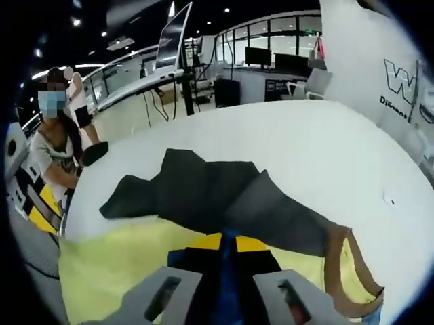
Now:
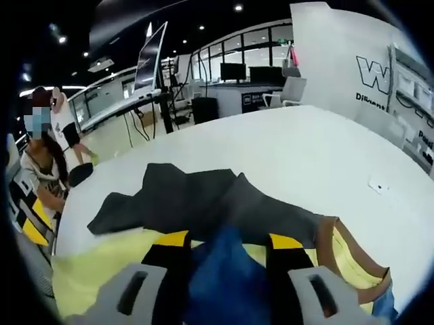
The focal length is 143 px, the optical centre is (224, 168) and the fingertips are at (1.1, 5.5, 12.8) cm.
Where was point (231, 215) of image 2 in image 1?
[250, 212]
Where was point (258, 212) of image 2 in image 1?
[276, 212]
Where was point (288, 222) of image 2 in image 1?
[303, 227]
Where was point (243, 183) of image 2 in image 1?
[265, 180]
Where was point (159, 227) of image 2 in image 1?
[175, 217]
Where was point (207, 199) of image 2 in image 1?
[227, 192]
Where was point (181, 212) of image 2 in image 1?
[198, 203]
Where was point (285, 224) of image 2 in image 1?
[300, 228]
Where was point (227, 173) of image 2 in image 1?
[249, 166]
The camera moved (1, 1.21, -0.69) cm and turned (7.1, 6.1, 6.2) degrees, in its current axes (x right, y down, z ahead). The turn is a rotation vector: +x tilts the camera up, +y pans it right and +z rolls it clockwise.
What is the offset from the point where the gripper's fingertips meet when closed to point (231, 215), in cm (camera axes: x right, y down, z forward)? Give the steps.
In image 1: (250, 212)
Lens distortion: small
With the camera's turn undone = (250, 212) rotated by (-7.1, -6.1, -6.2) degrees = (241, 229)
Shift in y = 229 - 215 = 14 px
Pixels from centre = 229 - 168 = 61 px
Depth = (focal length * move down - pixels from centre * move ahead) / shift = (143 * 1.21 - 61 * (-0.69)) / 14 = (173.03 - (-42.09)) / 14 = 215.12 / 14 = 15.4 cm
Right of the camera = (x - centre x) * depth / focal length = (231 - 224) * 15.4 / 143 = 0.8 cm
Down from the camera = (y - centre y) * depth / focal length = (215 - 168) * 15.4 / 143 = 5.1 cm
From the fingertips = (right, down, depth) - fingertips = (0.8, 5.1, 15.4) - (1.1, 5.5, 12.8) = (-0.3, -0.4, 2.6) cm
Would the fingertips close on that exact spot? no
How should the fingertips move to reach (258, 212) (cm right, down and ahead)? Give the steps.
In image 1: (276, 212)
Lens distortion: too large to triangulate
Estimated depth ≈ 15.1 cm
Right of the camera ≈ 3.7 cm
Down from the camera ≈ 4.8 cm
From the fingertips = (right, down, depth) - fingertips = (3.7, 4.8, 15.1) - (1.1, 5.5, 12.8) = (2.6, -0.7, 2.3) cm
Would the fingertips close on that exact spot? no
